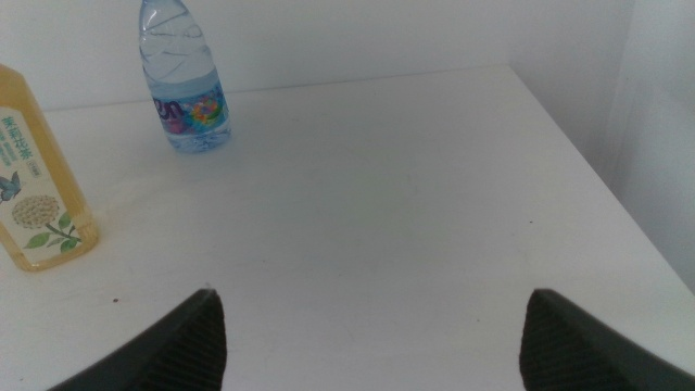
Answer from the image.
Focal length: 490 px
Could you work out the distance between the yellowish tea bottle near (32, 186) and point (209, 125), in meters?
0.178 meters
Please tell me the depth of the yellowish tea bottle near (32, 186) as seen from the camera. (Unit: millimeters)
339 millimeters
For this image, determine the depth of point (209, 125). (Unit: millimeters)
482 millimeters
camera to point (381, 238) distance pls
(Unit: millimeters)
363 millimeters
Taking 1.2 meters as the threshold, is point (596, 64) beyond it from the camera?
no
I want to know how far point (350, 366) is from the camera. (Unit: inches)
10.8 inches
